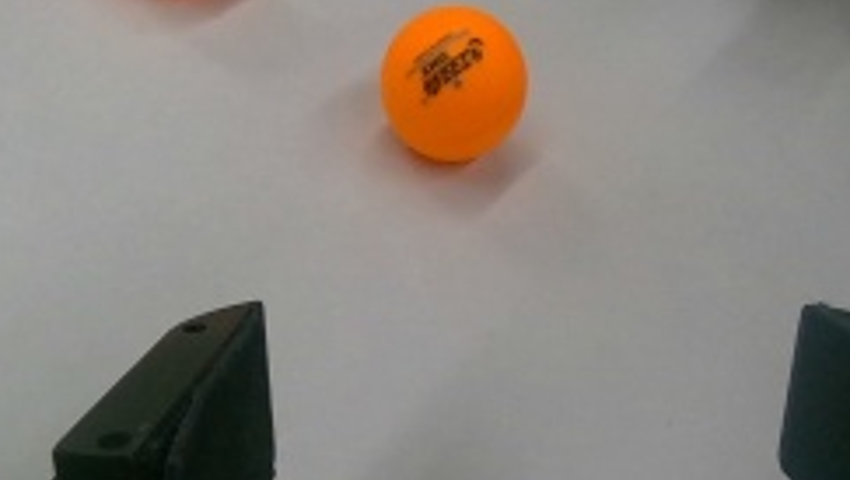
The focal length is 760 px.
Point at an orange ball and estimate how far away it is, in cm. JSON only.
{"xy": [452, 71], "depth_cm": 18.9}
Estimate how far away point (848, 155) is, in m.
0.26
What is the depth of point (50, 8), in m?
0.23
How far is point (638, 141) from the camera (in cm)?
24.1
